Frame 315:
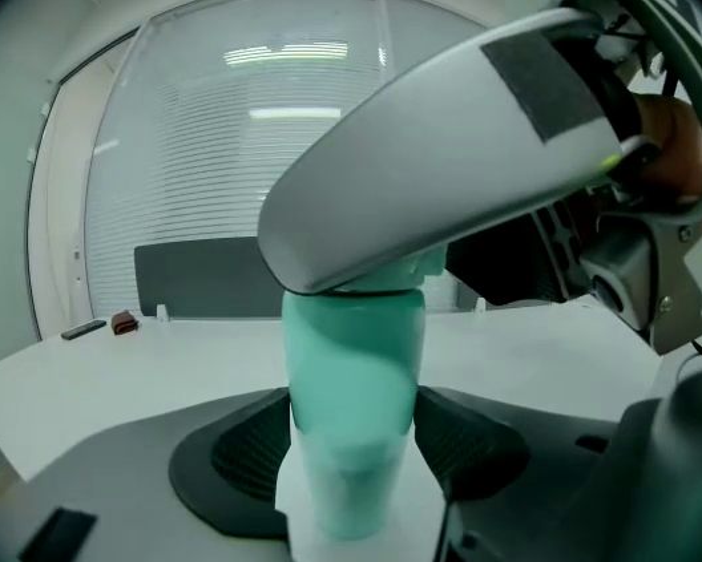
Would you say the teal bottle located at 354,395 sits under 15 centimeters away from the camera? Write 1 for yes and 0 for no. 1
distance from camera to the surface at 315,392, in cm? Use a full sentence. From the lens, the surface at 315,392 is about 6.8 centimeters away.
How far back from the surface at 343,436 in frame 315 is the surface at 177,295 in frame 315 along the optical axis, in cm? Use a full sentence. Taking the surface at 343,436 in frame 315 as the reference, the surface at 177,295 in frame 315 is farther away by 46.2 centimeters.
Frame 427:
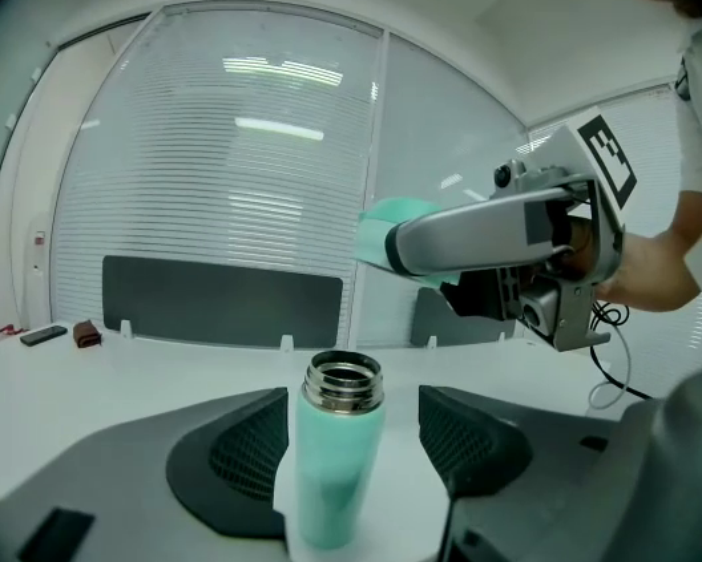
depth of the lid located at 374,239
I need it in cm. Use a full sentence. The estimated depth of the lid located at 374,239 from the camera is 10.7 centimeters.
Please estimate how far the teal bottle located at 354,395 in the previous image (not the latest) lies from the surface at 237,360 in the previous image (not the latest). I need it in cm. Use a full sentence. The actual distance between the teal bottle located at 354,395 in the previous image (not the latest) and the surface at 237,360 in the previous image (not the latest) is close to 38.3 centimeters.
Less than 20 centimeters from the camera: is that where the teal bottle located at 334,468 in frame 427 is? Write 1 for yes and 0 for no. 1
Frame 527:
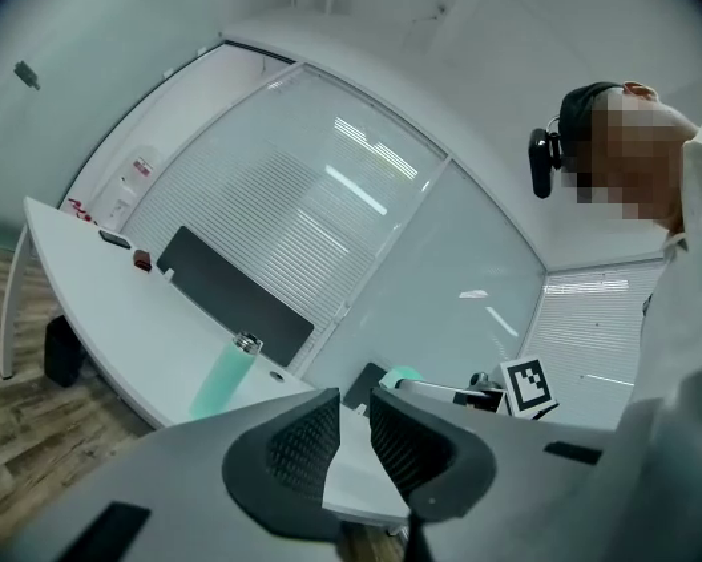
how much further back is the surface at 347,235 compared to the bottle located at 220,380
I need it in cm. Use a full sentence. Along the viewing axis, the surface at 347,235 lies beyond the bottle located at 220,380 by 68.0 centimeters.
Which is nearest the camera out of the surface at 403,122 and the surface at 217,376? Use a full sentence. Of the surface at 403,122 and the surface at 217,376, the one in front from the camera's view is the surface at 217,376.
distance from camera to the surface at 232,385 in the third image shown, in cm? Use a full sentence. Relative to the camera, the surface at 232,385 in the third image shown sits at a depth of 32.7 centimeters.
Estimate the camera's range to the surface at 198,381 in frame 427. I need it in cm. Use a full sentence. Along the camera's viewing axis, the surface at 198,381 in frame 427 is 35.2 centimeters out.
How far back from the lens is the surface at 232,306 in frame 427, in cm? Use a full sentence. The camera sees the surface at 232,306 in frame 427 at a depth of 55.2 centimeters.
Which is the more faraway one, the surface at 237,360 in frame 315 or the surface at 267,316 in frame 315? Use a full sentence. Seen from the camera, of the surface at 237,360 in frame 315 and the surface at 267,316 in frame 315 the further one is the surface at 267,316 in frame 315.
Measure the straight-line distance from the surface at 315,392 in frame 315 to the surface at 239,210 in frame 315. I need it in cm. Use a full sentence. The straight-line distance between the surface at 315,392 in frame 315 and the surface at 239,210 in frame 315 is 65.0 centimeters.
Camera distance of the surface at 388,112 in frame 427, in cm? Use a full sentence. The photo places the surface at 388,112 in frame 427 at a depth of 71.4 centimeters.
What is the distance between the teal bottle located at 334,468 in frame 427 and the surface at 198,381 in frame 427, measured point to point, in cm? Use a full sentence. Going straight from the teal bottle located at 334,468 in frame 427 to the surface at 198,381 in frame 427 covers 41.8 centimeters.
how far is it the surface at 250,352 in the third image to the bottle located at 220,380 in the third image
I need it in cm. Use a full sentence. The bottle located at 220,380 in the third image lies at a distance from the surface at 250,352 in the third image of about 8.4 centimeters.
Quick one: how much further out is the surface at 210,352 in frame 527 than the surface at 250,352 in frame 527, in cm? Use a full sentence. From the viewpoint, the surface at 210,352 in frame 527 is farther than the surface at 250,352 in frame 527 by approximately 22.0 centimeters.
